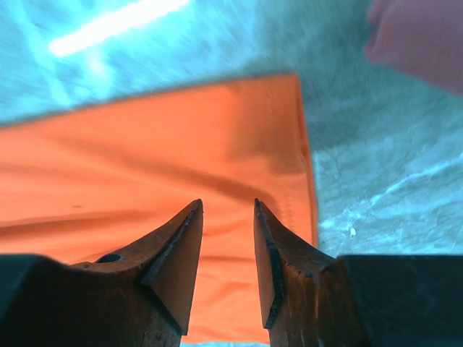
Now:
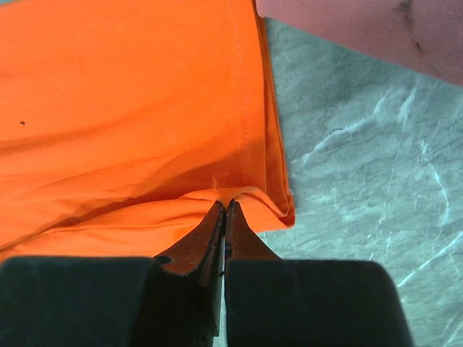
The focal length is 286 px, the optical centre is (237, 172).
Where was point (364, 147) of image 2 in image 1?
[442, 190]
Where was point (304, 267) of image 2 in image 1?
on the gripper
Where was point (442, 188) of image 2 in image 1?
out of view
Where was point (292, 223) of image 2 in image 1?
hidden
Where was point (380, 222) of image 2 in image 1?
hidden
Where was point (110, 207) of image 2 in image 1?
hidden
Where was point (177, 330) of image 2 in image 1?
on the gripper
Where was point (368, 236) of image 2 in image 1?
hidden
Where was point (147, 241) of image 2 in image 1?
hidden
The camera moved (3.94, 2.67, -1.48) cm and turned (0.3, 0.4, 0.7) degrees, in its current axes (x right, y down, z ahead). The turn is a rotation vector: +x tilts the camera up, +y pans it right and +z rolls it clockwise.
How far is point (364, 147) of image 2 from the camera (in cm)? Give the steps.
In image 1: (442, 190)
Lens distortion: small
With the camera's turn undone = (442, 190) rotated by (-0.3, -0.4, -0.7) degrees = (439, 189)
Shift in x = 439 - 364 = 75 px
Pixels from centre = 439 - 237 = 202 px
Depth = (focal length * move right - pixels from centre * move ahead) / shift = (286 * 3.94 - 202 * (-1.48)) / 75 = (1126.84 - (-298.96)) / 75 = 1425.8 / 75 = 19.0 cm
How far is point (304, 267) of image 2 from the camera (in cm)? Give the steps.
In image 1: it moves with the camera, so can't triangulate
Depth by eye ≈ 3.3 cm
